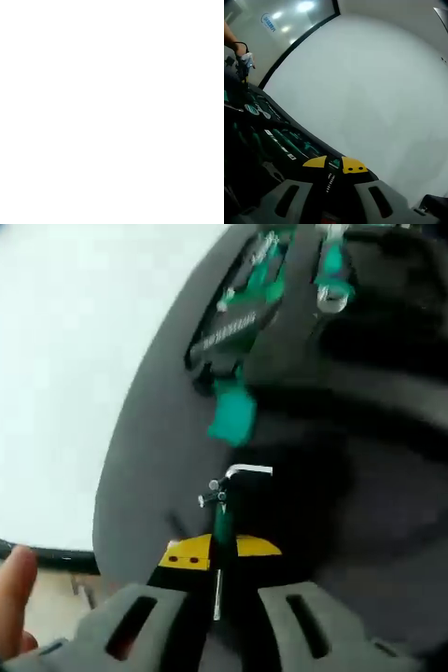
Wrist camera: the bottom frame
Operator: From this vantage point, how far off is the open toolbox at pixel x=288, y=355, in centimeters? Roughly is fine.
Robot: about 10 cm
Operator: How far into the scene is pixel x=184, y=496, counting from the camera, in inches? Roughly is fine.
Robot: about 7 in
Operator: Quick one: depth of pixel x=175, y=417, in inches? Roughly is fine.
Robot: about 8 in
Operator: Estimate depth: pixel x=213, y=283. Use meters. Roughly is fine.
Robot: about 0.25 m
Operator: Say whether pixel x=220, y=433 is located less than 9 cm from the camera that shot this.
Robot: no
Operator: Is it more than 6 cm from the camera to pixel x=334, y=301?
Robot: yes
